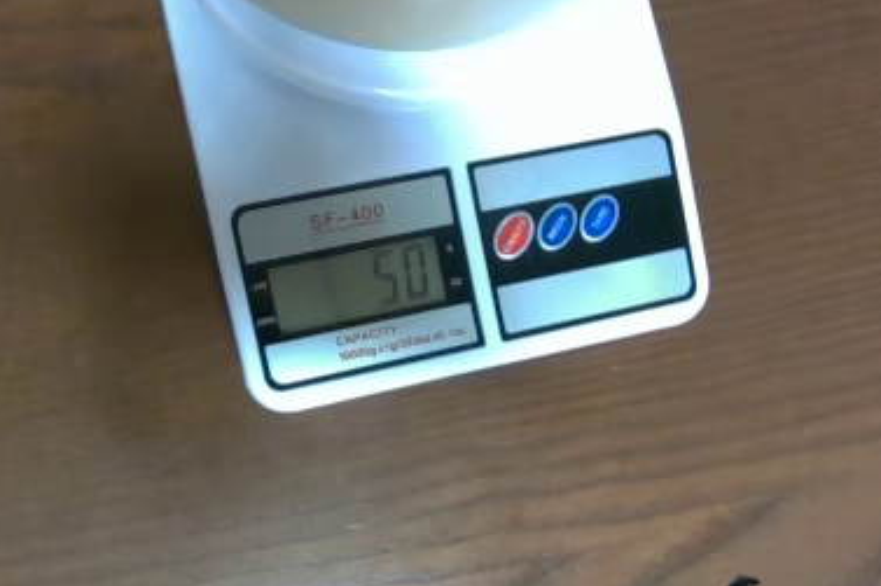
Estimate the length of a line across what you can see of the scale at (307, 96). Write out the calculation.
True size ≈ 15.0 cm
Edge pixels: (203, 189), (671, 87)
Size in pixels = sqrt((671 - 203)^2 + (189 - 87)^2) = 479 px
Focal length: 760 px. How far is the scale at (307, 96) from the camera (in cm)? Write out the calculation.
Distance = focal length * true size / size in pixels = 760 * 15.0 / 479 = 23.8 cm
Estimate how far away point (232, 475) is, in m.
0.235
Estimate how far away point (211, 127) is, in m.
0.220
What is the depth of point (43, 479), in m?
0.229
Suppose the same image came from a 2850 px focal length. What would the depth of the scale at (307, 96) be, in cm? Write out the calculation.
Distance = focal length * true size / size in pixels = 2850 * 15.0 / 479 = 89.2 cm
